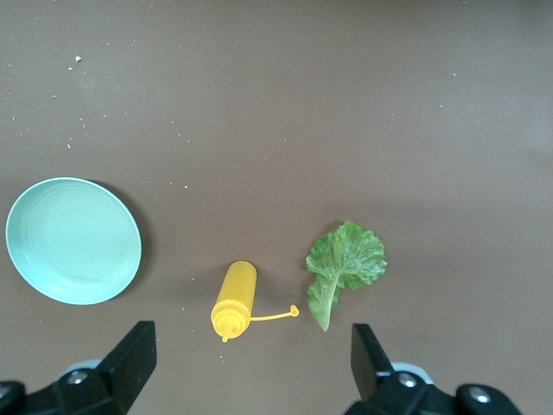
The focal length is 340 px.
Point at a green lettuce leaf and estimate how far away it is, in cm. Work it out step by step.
Location: (346, 258)
Endpoints: (308, 298), (374, 233)
Apparent span = √((374 − 308)² + (298 − 233)²) = 93 px
Actual span ≈ 14.4 cm
Distance = focal length × actual span ÷ apparent span = 340 × 14.4 ÷ 93 = 52.6 cm
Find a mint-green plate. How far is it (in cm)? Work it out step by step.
Location: (73, 244)
Endpoints: (6, 240), (140, 240)
Apparent span = 140 − 6 = 134 px
Actual span ≈ 19.8 cm
Distance = focal length × actual span ÷ apparent span = 340 × 19.8 ÷ 134 = 50.2 cm
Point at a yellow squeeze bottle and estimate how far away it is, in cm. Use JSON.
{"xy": [231, 313], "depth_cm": 38.8}
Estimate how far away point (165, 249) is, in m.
0.526
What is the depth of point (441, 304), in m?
0.555
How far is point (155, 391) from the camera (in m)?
0.582
